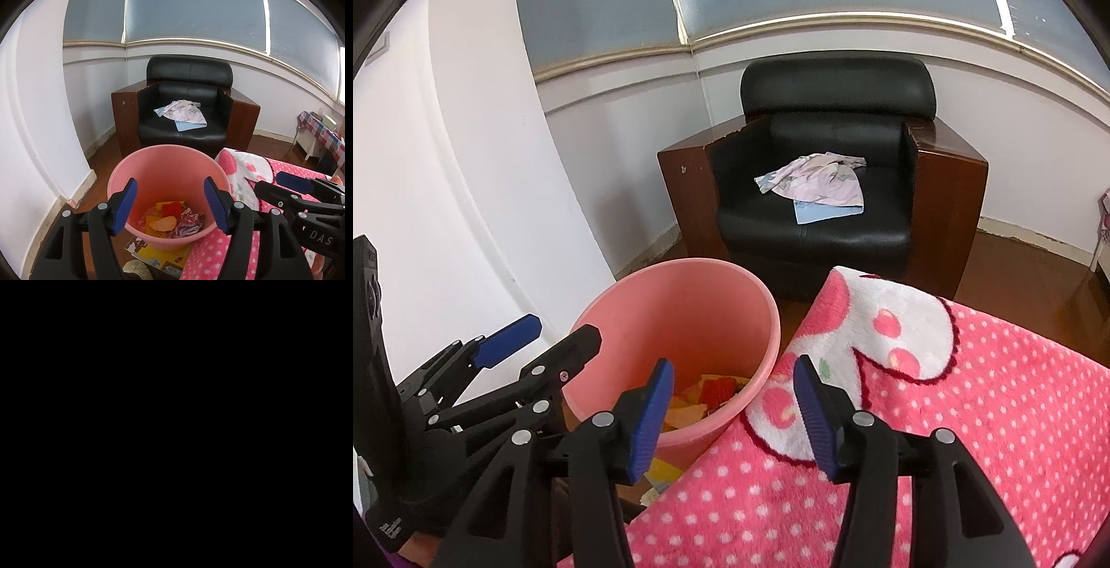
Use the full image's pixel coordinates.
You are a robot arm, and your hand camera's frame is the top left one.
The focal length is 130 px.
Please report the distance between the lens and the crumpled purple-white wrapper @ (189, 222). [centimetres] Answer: 27.2 centimetres
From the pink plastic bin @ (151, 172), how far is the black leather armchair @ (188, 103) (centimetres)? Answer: 76.3 centimetres
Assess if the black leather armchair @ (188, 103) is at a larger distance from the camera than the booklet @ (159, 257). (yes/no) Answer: Yes
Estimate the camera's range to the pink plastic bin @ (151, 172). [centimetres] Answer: 32.1 centimetres
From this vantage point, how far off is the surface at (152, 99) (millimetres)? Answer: 988 millimetres
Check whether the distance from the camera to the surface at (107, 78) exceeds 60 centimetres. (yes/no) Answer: Yes
